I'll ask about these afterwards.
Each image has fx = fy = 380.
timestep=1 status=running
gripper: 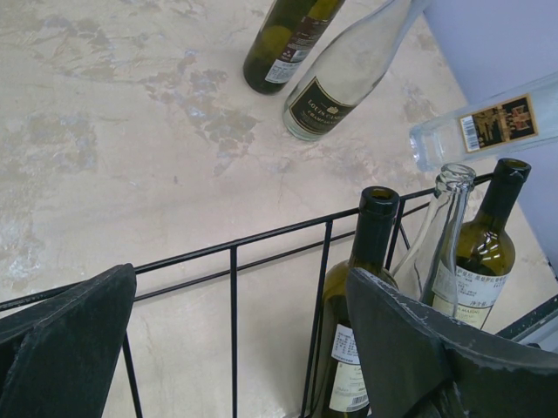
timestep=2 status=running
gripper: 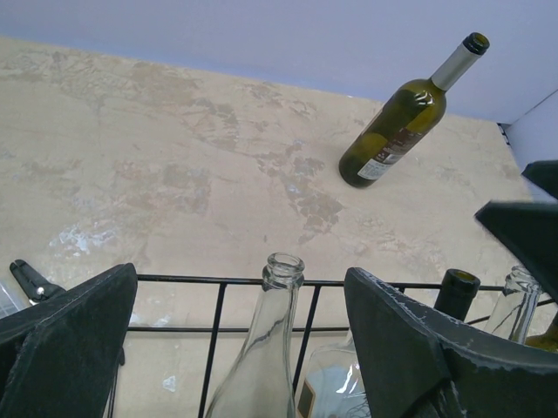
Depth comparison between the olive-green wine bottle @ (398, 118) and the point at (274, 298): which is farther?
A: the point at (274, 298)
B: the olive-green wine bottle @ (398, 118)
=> B: the olive-green wine bottle @ (398, 118)
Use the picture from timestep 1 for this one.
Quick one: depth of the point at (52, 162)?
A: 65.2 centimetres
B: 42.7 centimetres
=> B: 42.7 centimetres
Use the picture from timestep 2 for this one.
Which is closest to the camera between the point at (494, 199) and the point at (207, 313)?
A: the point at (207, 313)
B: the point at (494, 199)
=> A: the point at (207, 313)
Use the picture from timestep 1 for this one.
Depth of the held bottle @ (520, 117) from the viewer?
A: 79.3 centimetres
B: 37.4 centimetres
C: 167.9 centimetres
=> B: 37.4 centimetres
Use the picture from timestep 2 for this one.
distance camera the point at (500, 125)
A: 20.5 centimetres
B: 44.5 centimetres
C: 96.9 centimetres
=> C: 96.9 centimetres
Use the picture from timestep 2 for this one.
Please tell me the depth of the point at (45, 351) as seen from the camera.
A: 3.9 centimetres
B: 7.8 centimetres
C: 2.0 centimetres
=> B: 7.8 centimetres
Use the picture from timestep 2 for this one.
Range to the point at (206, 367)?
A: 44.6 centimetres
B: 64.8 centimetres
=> A: 44.6 centimetres
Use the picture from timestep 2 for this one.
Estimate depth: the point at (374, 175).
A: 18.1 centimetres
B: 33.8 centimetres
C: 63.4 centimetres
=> C: 63.4 centimetres
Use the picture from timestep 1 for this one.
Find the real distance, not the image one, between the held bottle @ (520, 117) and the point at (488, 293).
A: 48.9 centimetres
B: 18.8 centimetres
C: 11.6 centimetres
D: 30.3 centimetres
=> B: 18.8 centimetres
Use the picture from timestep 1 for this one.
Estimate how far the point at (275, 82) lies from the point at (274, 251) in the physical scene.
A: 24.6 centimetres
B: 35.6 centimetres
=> A: 24.6 centimetres
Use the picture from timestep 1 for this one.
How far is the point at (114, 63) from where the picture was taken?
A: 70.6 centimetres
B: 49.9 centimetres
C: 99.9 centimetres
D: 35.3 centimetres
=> B: 49.9 centimetres
